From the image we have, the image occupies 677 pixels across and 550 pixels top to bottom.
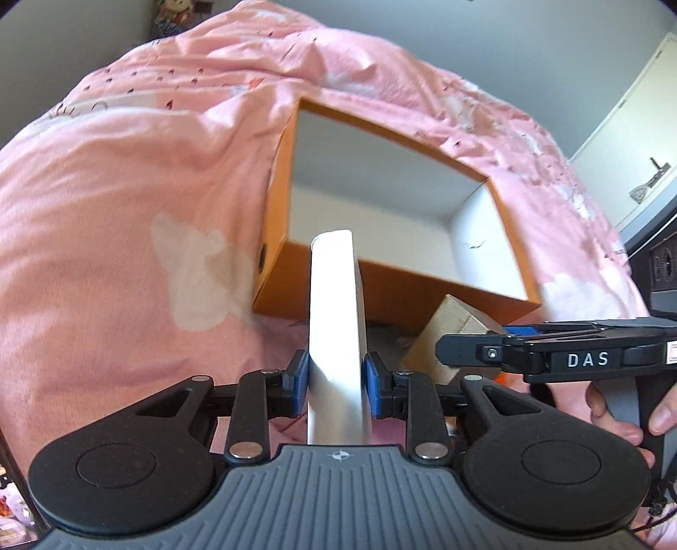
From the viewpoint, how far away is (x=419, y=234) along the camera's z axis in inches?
18.10

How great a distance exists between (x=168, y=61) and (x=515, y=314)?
2.184 ft

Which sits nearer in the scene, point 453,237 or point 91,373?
point 91,373

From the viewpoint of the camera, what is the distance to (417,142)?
371mm

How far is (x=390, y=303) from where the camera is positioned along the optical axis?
27.7cm

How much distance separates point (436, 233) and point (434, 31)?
1850 millimetres

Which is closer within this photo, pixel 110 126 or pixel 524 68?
pixel 110 126

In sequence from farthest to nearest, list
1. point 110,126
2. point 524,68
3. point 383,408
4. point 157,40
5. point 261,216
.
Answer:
point 524,68 > point 157,40 > point 261,216 > point 110,126 > point 383,408

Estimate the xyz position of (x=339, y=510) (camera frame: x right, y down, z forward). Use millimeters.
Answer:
(0, 39, 45)

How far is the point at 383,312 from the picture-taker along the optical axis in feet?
0.964

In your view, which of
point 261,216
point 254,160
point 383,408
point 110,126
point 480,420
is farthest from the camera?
point 254,160

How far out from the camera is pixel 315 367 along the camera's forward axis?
13.9 centimetres

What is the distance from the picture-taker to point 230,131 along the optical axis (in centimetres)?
35.4

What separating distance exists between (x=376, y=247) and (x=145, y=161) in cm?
29.3

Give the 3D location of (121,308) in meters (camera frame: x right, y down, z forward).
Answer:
(-0.138, 0.016, 0.164)

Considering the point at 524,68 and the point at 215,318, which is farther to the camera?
the point at 524,68

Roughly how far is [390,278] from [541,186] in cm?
81.1

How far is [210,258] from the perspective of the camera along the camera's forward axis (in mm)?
274

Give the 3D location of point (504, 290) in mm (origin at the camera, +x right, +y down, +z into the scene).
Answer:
(210, 10, 364)

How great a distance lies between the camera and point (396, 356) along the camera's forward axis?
0.306m

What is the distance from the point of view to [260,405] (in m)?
0.079

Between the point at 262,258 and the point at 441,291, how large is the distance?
0.161m

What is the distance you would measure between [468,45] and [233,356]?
2234mm
